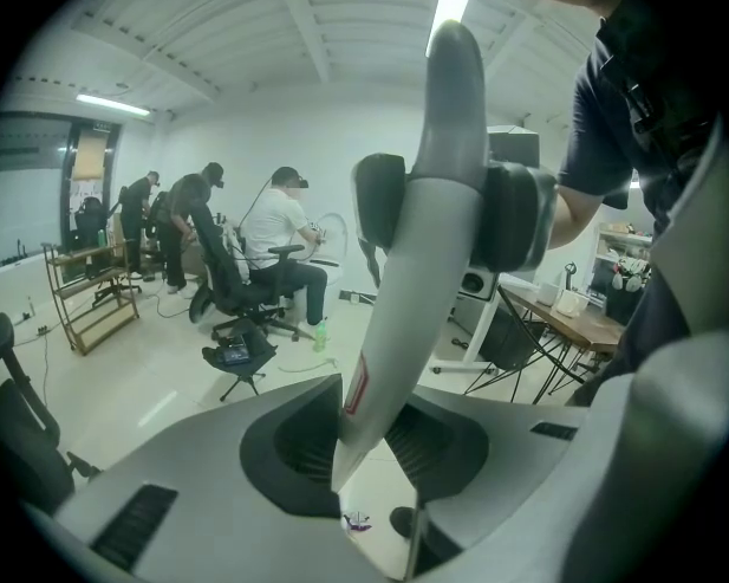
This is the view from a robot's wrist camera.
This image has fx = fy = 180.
[INFO] point x=215, y=291 camera distance: 2.7 feet.
[INFO] which nearer point x=314, y=330 vs point x=327, y=250: Point x=314, y=330.
[INFO] nearer to lens (point x=466, y=342 / point x=352, y=252): Point x=466, y=342.
